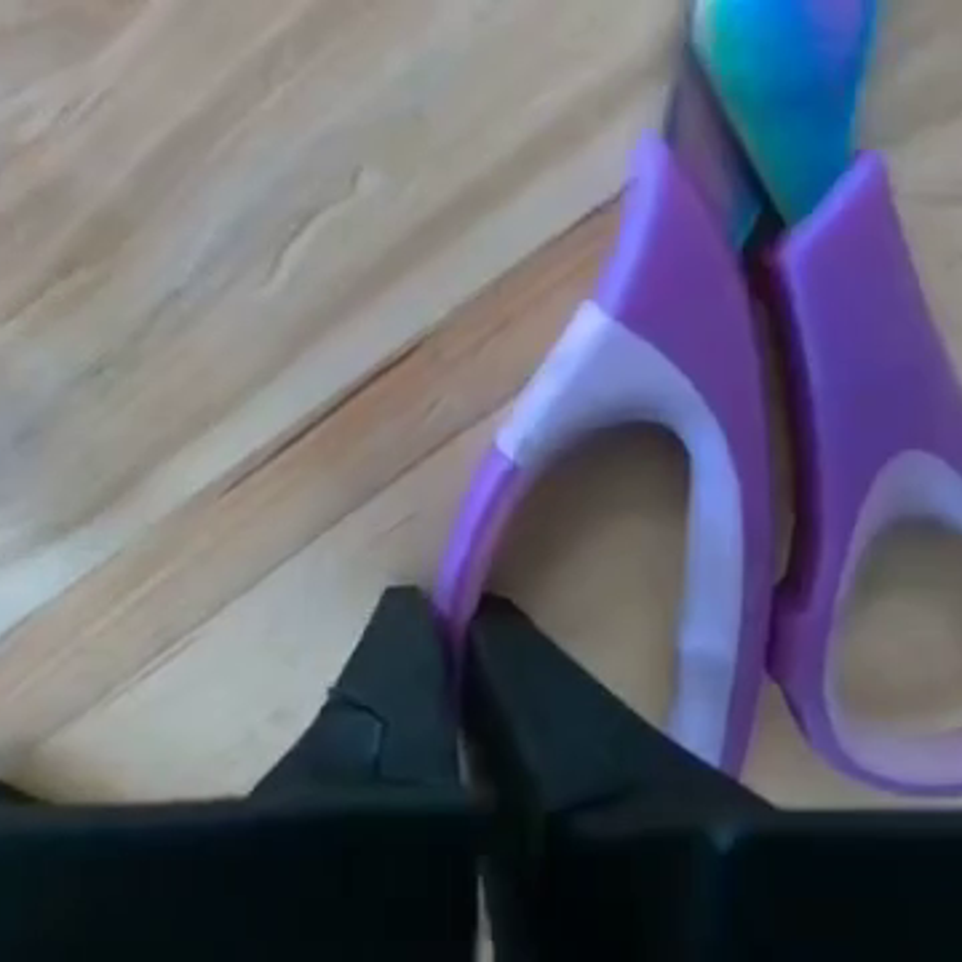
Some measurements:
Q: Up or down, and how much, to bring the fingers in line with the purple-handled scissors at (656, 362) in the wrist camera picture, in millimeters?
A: 39 millimetres up.
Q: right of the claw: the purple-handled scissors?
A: Yes.
